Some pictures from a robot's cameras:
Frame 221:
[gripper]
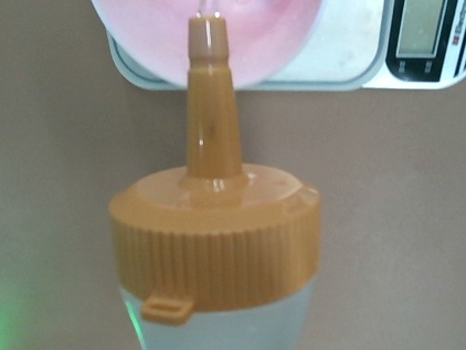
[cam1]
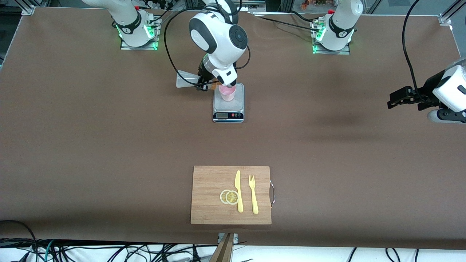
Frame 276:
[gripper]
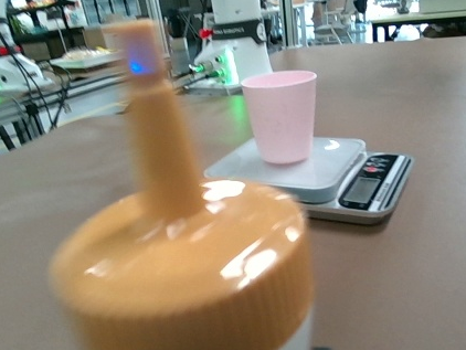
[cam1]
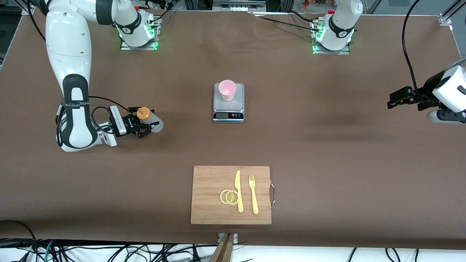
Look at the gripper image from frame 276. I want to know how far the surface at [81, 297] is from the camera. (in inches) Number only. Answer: 3.3
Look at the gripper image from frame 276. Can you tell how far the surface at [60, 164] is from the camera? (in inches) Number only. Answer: 26.8
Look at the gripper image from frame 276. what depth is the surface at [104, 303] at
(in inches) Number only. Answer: 3.2
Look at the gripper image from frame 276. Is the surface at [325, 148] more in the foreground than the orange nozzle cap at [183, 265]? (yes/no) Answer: No.
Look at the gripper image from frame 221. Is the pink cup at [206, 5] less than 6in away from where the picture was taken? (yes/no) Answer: No.
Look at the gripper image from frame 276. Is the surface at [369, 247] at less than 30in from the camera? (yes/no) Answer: Yes.
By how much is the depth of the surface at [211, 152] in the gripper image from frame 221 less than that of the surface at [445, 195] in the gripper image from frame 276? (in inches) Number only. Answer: 12.3
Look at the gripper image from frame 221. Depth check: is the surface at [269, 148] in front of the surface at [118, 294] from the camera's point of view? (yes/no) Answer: Yes.
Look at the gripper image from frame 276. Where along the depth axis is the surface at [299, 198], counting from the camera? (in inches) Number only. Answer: 15.6
